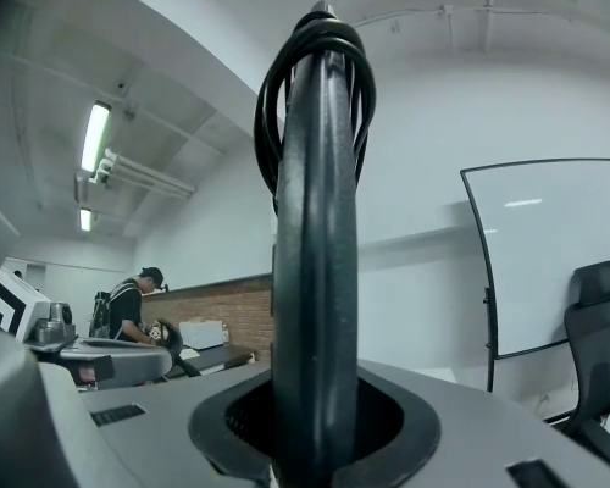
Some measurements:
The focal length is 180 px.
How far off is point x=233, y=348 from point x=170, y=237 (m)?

Around 2.24 m.

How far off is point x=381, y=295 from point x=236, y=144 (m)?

Around 2.36 m.

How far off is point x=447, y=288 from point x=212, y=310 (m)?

Around 2.32 m.

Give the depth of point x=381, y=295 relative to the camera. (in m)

Around 1.08 m.

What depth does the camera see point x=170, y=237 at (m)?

Around 2.79 m.

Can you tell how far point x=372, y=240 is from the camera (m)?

Around 1.03 m.

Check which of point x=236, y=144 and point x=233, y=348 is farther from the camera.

Point x=236, y=144.

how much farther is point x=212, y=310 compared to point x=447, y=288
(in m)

Around 1.15 m.

